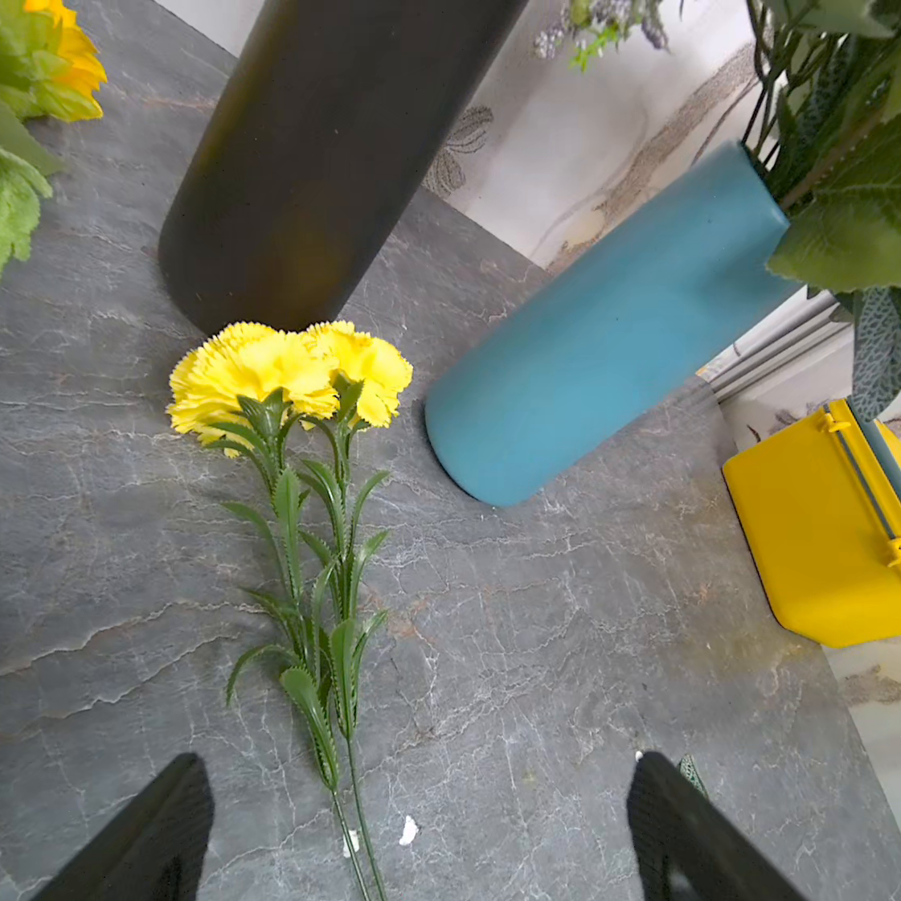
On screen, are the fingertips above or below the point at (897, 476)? below
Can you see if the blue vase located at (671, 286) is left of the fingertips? no
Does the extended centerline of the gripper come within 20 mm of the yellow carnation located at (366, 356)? no
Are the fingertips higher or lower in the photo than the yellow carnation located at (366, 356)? lower
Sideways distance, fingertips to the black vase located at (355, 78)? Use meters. left: 0.021 m
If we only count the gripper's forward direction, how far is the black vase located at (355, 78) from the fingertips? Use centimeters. 17.0 cm
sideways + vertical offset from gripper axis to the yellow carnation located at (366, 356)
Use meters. left: 0.021 m; up: 0.024 m
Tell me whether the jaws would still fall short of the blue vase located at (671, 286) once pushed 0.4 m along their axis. no
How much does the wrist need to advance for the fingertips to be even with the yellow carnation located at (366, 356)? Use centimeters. 17.6 cm
